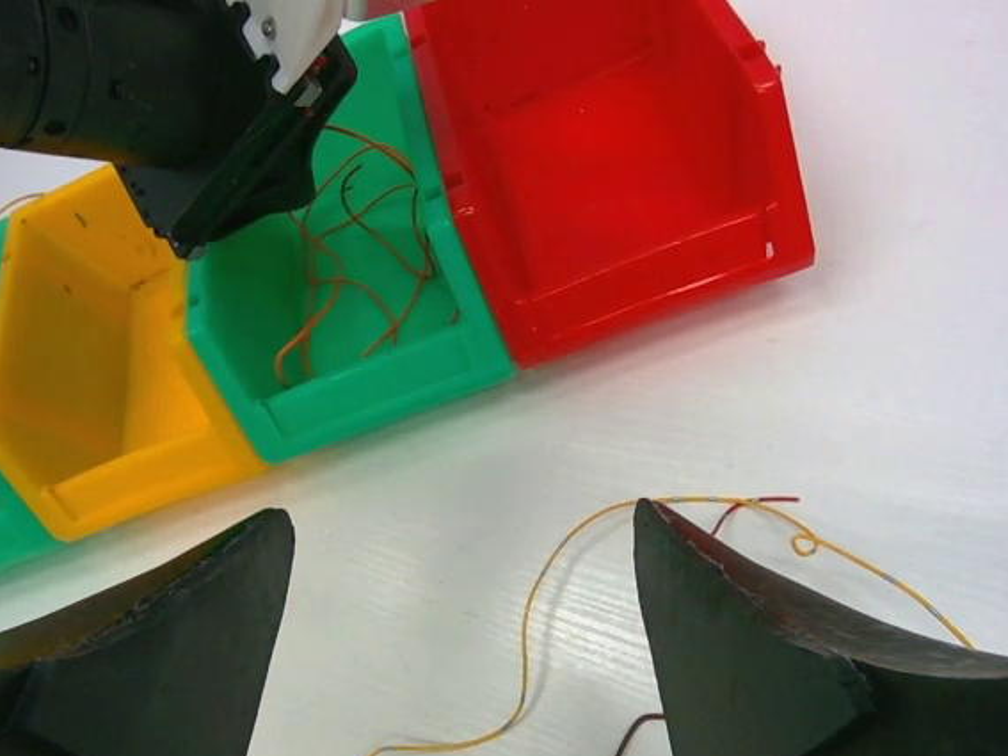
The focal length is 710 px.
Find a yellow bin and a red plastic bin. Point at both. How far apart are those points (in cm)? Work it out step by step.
Yellow bin: at (104, 422), depth ≈ 38.2 cm
Red plastic bin: at (614, 137), depth ≈ 34.6 cm
Difference across the image ≈ 30.6 cm
Depth difference = 38.2 - 34.6 = 3.6 cm
Total distance = sqrt(difference across the image^2 + depth difference^2) = sqrt(30.6^2 + 3.6^2) = 30.8 cm
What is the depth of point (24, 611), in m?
0.371
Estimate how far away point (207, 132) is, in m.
0.238
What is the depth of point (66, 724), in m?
0.070
